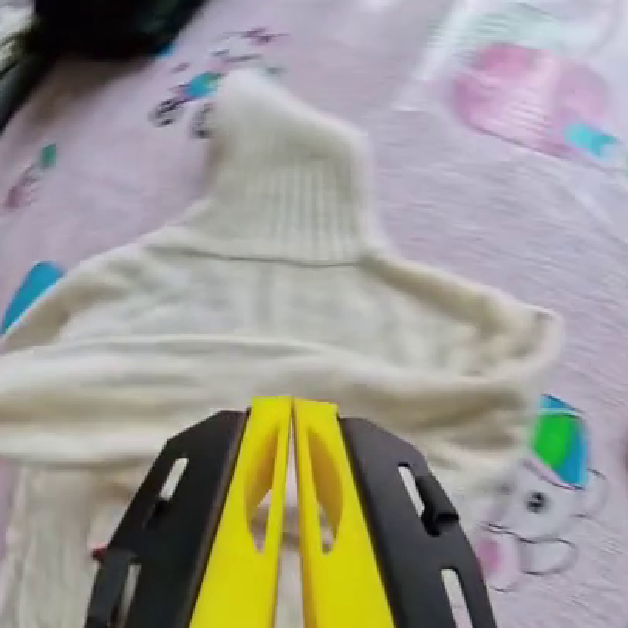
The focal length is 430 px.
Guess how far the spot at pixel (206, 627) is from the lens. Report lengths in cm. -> 5.3
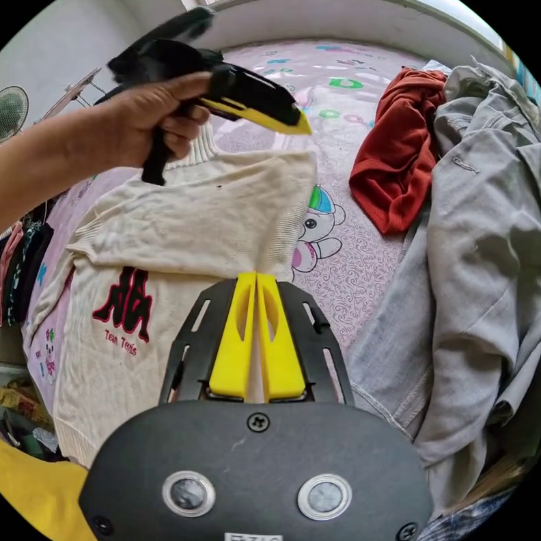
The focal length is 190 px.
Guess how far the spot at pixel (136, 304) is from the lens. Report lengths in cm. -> 20.7
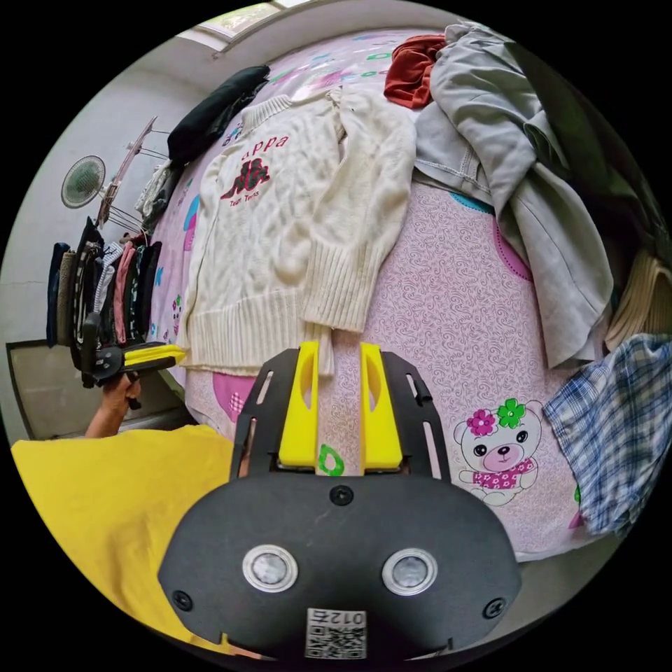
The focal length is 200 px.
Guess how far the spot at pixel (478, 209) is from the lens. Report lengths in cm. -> 15.4
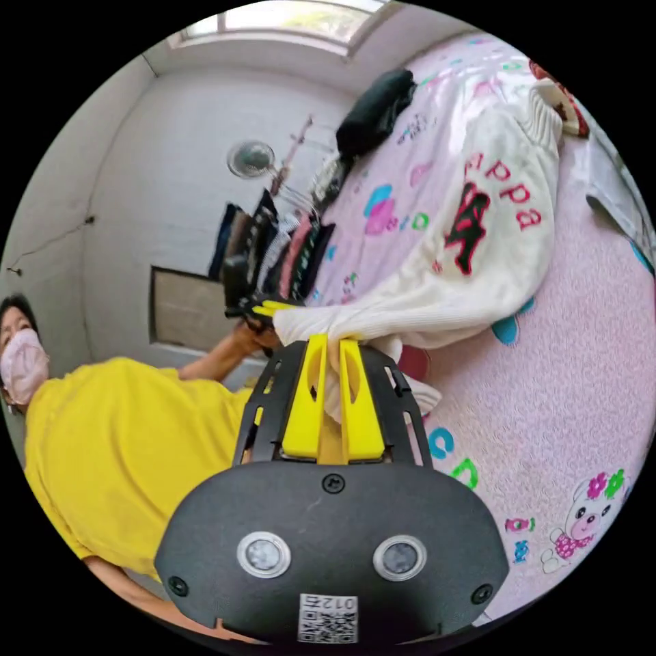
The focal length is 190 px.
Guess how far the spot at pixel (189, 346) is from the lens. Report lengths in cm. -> 196.3
